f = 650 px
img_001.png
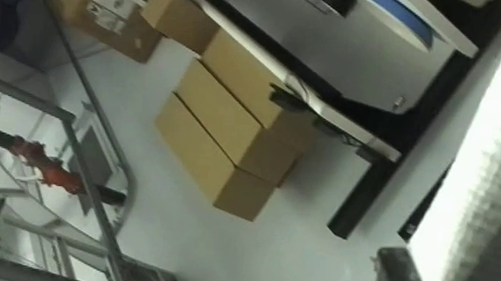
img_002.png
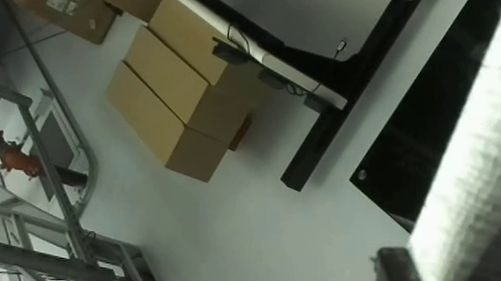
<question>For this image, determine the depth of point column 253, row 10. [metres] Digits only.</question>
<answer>2.3</answer>
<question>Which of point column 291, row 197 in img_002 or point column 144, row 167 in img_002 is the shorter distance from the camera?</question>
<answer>point column 291, row 197 in img_002</answer>
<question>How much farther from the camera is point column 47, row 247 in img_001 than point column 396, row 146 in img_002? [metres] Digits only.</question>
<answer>0.6</answer>
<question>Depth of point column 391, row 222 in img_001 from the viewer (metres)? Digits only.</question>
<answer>1.7</answer>
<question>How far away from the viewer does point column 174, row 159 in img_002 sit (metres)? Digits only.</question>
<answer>1.9</answer>
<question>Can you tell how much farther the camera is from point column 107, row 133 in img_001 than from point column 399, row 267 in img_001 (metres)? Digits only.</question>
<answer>3.2</answer>
